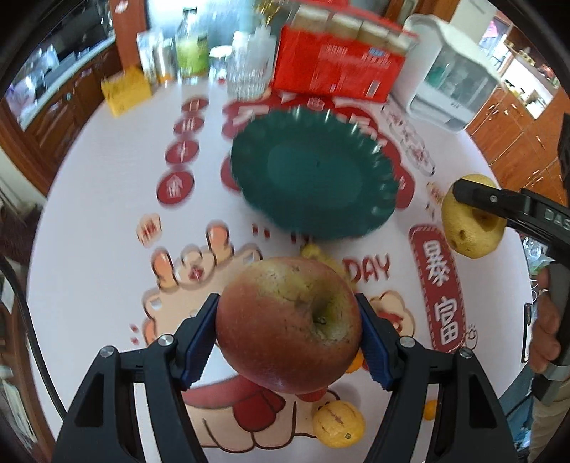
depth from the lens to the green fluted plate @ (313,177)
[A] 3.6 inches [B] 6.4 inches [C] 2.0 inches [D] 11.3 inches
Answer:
[D] 11.3 inches
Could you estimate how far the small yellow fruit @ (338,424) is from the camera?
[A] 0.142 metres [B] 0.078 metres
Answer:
[A] 0.142 metres
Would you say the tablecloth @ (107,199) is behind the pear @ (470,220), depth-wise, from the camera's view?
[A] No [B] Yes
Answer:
[B] Yes
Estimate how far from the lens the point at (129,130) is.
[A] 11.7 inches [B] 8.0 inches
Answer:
[A] 11.7 inches
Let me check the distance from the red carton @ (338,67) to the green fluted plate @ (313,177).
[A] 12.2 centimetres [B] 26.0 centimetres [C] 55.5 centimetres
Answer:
[B] 26.0 centimetres
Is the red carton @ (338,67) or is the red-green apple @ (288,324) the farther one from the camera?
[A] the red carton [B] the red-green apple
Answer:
[A] the red carton
